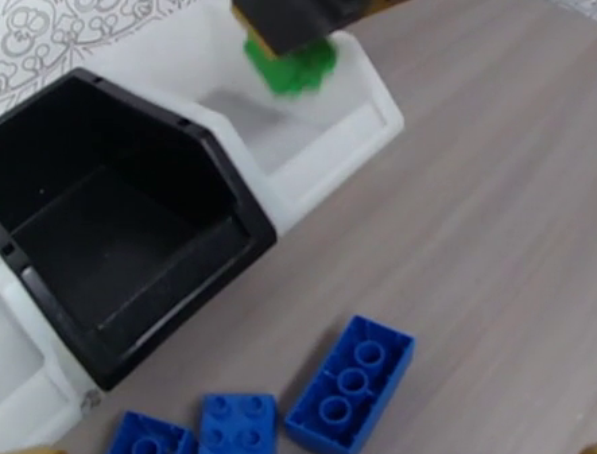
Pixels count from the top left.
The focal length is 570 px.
Q1. depth of the point at column 197, row 348
A rough figure will do. Don't use digits.
A1. Twenty-eight centimetres.

Q2. depth of the point at column 582, row 245
A rough figure will do. Don't use digits.
A2. Thirty-one centimetres.

Q3. depth of the point at column 31, row 97
A rough figure will do. Don't use digits.
A3. Thirty-three centimetres.

Q4. depth of the point at column 365, row 318
A rough figure will do. Don't use digits.
A4. Twenty-nine centimetres.

